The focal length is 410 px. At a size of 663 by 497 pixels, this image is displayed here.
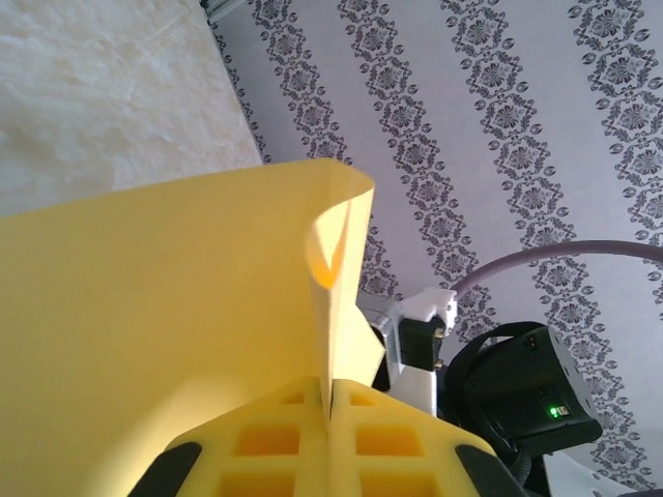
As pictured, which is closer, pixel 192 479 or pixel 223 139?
pixel 192 479

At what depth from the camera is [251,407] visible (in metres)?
0.076

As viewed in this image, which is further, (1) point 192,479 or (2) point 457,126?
(2) point 457,126

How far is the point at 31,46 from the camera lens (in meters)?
0.342

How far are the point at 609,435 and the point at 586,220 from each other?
12.91 inches

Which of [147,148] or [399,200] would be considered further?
[399,200]

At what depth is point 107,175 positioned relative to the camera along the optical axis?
1.217 feet

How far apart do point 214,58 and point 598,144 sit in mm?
537

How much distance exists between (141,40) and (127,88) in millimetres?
81

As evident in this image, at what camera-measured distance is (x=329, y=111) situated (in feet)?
2.131

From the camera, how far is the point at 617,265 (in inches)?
21.45

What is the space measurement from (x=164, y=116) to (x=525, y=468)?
0.471 m

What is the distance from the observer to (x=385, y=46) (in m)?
0.596

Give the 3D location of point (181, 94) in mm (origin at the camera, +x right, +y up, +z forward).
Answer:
(-176, 194, 499)

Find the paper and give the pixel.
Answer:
(156, 311)

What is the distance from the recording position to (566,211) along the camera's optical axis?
1.817 ft

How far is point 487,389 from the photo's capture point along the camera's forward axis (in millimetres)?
242

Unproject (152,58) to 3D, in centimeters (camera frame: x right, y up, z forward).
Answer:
(-20.0, 22.6, 47.1)
